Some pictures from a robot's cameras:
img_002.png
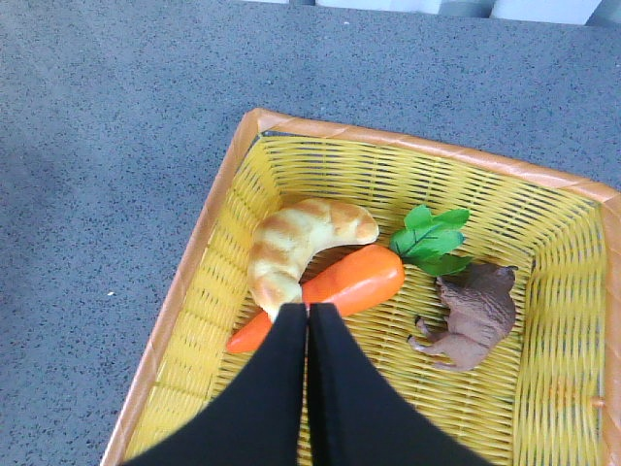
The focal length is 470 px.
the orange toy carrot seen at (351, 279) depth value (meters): 0.341
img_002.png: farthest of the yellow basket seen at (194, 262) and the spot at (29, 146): spot at (29, 146)
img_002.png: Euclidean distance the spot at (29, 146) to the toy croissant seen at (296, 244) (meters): 0.269
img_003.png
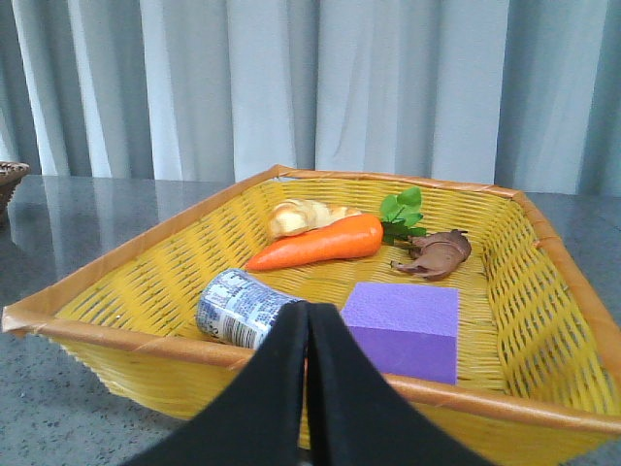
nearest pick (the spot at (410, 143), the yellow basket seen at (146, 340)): yellow basket seen at (146, 340)
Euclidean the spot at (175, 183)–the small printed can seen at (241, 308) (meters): 0.511
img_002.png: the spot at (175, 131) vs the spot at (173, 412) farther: spot at (175, 131)
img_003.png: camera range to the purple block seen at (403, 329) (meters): 0.230
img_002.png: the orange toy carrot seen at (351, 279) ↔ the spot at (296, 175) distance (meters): 0.094
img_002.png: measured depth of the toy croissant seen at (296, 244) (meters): 0.331
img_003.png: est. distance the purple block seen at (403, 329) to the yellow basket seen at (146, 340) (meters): 0.118
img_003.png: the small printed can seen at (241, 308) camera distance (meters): 0.287
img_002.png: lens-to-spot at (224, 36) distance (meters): 0.469
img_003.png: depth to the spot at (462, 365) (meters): 0.310
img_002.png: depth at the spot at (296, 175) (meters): 0.376
